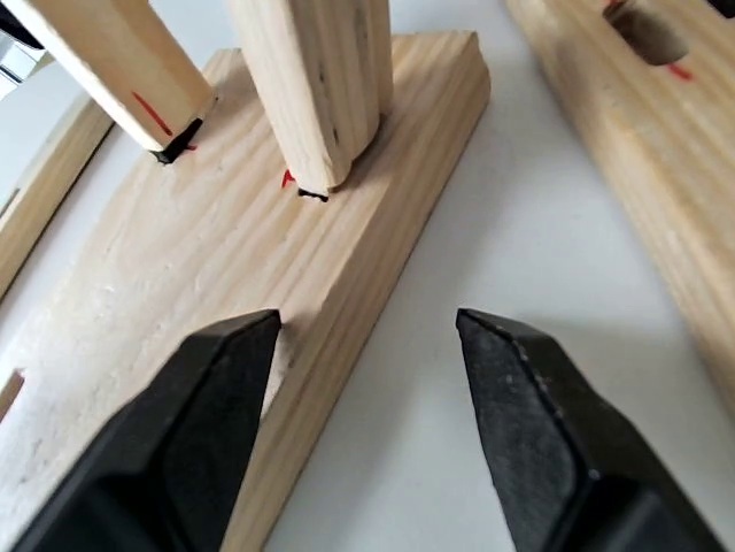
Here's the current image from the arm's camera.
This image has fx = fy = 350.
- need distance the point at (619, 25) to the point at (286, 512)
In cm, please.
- 20.4 centimeters
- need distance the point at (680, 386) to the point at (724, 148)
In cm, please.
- 6.5 centimeters
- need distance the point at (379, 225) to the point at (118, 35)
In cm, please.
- 11.9 centimeters
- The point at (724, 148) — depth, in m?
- 0.092 meters
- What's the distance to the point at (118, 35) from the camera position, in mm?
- 125 millimeters
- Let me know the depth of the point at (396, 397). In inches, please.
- 4.2 inches
